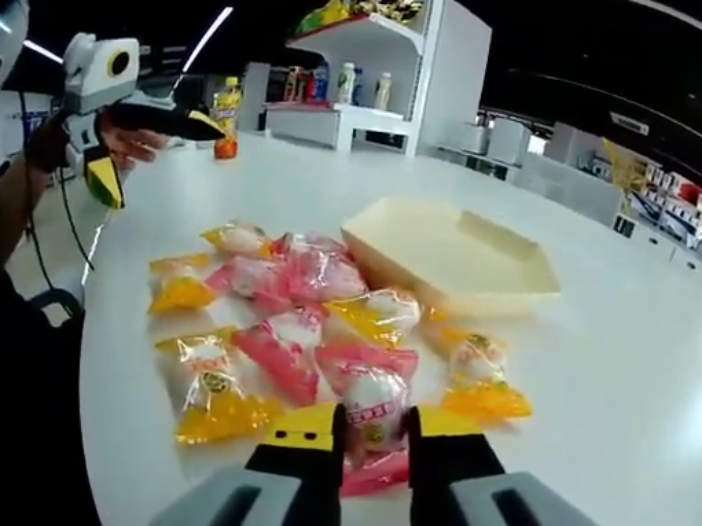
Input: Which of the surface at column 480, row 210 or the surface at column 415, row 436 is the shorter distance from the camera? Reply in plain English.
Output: Of the surface at column 415, row 436 and the surface at column 480, row 210, the one nearer the lens is the surface at column 415, row 436.
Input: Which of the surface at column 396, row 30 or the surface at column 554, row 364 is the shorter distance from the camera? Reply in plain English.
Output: Of the surface at column 554, row 364 and the surface at column 396, row 30, the one nearer the lens is the surface at column 554, row 364.
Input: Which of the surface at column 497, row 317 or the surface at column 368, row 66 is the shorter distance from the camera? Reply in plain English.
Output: Of the surface at column 368, row 66 and the surface at column 497, row 317, the one nearer the lens is the surface at column 497, row 317.
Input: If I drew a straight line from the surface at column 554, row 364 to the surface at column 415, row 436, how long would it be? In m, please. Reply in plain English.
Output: The actual distance between the surface at column 554, row 364 and the surface at column 415, row 436 is close to 0.144 m.
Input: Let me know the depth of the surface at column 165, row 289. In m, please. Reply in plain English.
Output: The range from the camera to the surface at column 165, row 289 is 0.158 m.
